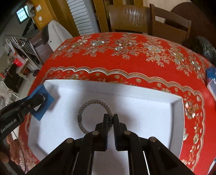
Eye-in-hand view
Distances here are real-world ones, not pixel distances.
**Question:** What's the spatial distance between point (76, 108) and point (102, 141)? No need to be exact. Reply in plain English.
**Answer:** They're about 12 cm apart.

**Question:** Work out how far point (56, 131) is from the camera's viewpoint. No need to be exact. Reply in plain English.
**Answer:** I'd estimate 15 cm.

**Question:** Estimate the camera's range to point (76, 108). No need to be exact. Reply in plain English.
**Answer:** The camera is 17 cm from point (76, 108).

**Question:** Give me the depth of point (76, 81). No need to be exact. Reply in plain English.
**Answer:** 16 cm from the camera.

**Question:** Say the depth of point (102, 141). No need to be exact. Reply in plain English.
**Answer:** 7 cm or so.

